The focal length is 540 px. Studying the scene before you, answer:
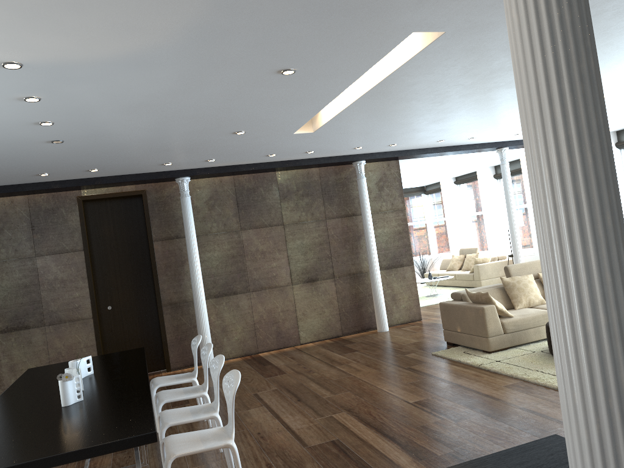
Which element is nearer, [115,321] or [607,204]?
[607,204]

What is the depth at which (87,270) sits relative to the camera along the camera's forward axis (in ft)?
26.1

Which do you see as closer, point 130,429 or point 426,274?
point 130,429

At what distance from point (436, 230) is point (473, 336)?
11.2 m

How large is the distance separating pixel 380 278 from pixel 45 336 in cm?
521

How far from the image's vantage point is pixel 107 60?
3.52m

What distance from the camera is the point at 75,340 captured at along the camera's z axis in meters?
7.85

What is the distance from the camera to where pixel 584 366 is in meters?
1.07

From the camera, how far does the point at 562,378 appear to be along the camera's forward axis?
1.12 metres

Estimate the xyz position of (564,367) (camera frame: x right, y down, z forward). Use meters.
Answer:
(0.52, 0.27, 1.11)

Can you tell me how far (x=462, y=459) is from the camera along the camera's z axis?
375 cm

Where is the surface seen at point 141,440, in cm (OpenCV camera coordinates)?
(-93, 112, 293)

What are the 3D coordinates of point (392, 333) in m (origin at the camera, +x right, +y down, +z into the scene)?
(1.31, 1.62, 8.84)

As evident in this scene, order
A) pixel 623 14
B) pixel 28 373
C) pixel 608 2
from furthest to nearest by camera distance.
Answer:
pixel 28 373
pixel 623 14
pixel 608 2

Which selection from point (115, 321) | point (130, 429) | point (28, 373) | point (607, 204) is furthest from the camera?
point (115, 321)

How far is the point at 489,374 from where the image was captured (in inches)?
224

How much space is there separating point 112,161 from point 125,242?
199 centimetres

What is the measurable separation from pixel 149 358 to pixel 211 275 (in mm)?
1583

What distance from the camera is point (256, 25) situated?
331cm

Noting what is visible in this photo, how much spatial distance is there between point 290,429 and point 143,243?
4.63 metres

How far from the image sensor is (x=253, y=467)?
163 inches

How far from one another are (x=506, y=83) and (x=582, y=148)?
4997 mm

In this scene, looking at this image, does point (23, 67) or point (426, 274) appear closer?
point (23, 67)
